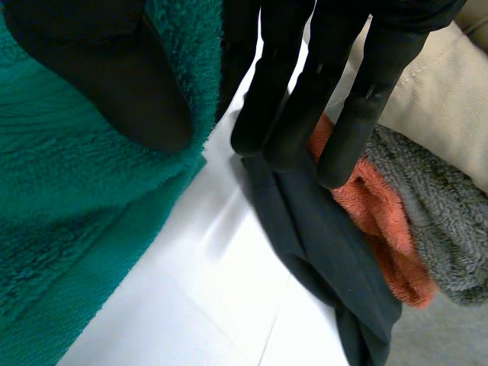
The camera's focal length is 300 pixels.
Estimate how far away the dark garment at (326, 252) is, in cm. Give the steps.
Actual span: about 5.9 cm
Edge pixels: (294, 274), (359, 231)
Span in the image = sqrt((359 - 294)^2 + (274 - 231)^2) = 78 px
Distance from the camera = focal length * actual span / span in the image = 300 * 5.9 / 78 = 22.7 cm
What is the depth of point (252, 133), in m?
0.13
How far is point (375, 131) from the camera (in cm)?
18.1
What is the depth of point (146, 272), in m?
0.15
